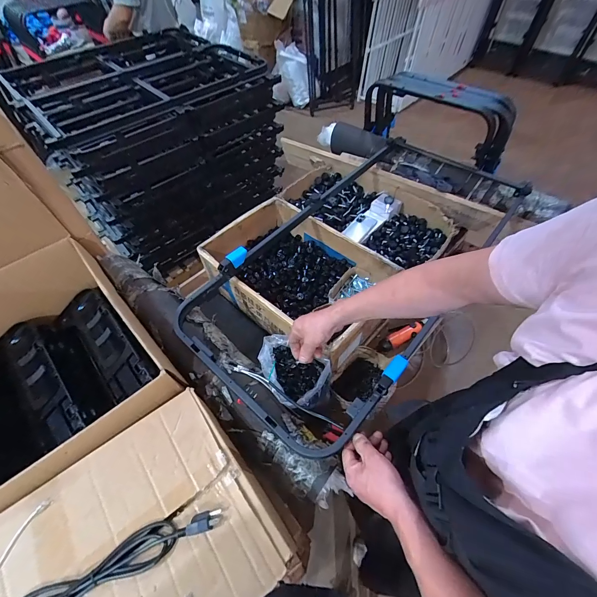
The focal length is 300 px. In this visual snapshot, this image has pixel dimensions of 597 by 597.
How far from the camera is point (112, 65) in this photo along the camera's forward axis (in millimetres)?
1718

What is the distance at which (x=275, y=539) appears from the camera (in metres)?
0.457

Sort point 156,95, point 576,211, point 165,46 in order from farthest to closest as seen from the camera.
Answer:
point 165,46 > point 156,95 > point 576,211

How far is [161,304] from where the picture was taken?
77.6cm

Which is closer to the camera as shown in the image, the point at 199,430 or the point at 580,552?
the point at 580,552

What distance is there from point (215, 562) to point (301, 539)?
274 millimetres

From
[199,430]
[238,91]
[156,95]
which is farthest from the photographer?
[238,91]

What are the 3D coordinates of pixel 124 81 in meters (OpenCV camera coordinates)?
(-0.920, -1.147, 1.602)

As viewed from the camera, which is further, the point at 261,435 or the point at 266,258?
the point at 266,258

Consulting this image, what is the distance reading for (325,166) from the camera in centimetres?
122.3

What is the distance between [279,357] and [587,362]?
576mm

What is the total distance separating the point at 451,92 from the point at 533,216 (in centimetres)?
46.2

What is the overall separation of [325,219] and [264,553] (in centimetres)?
98.1

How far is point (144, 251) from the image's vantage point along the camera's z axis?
70.04 inches

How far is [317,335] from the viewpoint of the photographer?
1.980 feet

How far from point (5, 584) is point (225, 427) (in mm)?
362

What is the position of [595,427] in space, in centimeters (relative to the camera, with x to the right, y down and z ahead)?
(24.0, 10.5, 24.5)

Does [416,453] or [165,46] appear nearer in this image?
[416,453]

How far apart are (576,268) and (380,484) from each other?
0.388 metres

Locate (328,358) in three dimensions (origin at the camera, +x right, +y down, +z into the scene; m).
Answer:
(0.068, 0.138, 0.694)

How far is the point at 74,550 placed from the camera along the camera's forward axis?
0.466m

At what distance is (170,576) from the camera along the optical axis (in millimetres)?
444

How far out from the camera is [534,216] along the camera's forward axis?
93.9 centimetres
